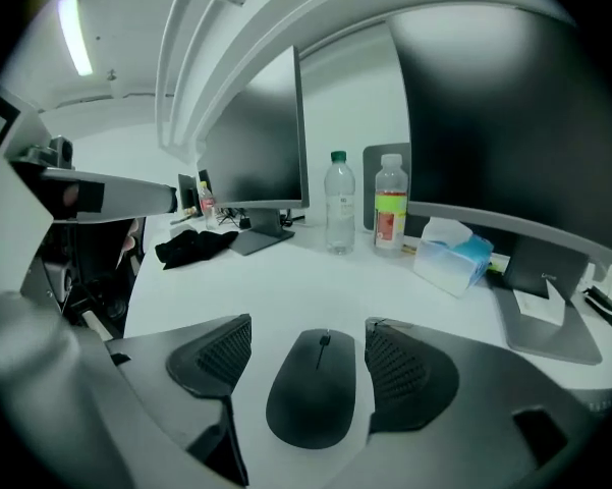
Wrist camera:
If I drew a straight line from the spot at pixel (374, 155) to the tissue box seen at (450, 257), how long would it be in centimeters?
29.5 centimeters
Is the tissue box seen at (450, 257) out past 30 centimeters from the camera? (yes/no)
no
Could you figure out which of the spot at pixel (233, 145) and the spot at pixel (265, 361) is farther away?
the spot at pixel (233, 145)
